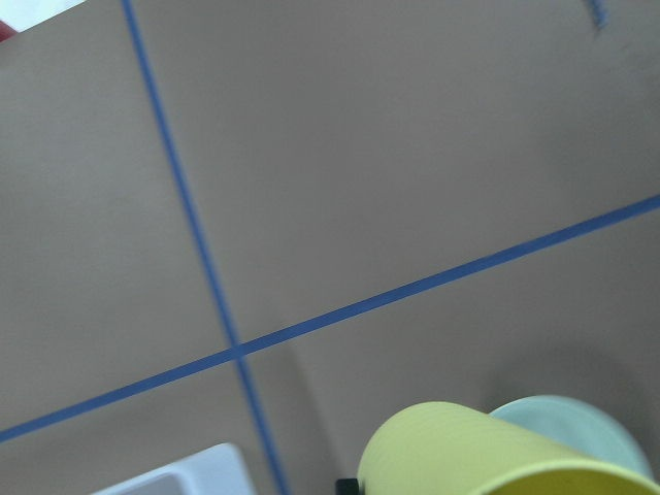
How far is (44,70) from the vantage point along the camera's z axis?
1.632ft

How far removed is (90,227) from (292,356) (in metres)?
0.235

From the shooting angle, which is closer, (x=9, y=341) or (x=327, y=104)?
(x=327, y=104)

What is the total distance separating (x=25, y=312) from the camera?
0.463 metres

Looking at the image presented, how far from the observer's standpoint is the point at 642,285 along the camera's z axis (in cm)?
36.6

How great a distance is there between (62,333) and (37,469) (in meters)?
0.126

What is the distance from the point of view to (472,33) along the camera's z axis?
417 mm

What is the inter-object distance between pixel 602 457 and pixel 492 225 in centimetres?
18.9

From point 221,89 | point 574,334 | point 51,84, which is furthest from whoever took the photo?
point 51,84

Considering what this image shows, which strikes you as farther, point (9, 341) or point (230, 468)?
point (9, 341)

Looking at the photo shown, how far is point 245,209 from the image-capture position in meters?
0.435

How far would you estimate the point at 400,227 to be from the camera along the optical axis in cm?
40.6

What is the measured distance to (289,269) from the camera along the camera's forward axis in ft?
1.377

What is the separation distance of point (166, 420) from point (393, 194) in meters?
0.280

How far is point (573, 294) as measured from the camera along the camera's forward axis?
374 millimetres

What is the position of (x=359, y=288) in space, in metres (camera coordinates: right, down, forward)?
(0.024, 0.032, 0.406)

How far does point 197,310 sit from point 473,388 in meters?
0.244

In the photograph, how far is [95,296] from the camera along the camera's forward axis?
1.480 ft

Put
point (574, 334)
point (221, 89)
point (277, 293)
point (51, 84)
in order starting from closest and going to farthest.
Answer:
1. point (574, 334)
2. point (277, 293)
3. point (221, 89)
4. point (51, 84)

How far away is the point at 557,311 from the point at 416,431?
265 millimetres

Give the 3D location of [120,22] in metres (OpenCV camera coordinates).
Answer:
(-0.215, -0.233, 0.488)

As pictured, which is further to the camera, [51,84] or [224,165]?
[51,84]

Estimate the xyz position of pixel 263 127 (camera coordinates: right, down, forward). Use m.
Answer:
(-0.062, -0.114, 0.442)
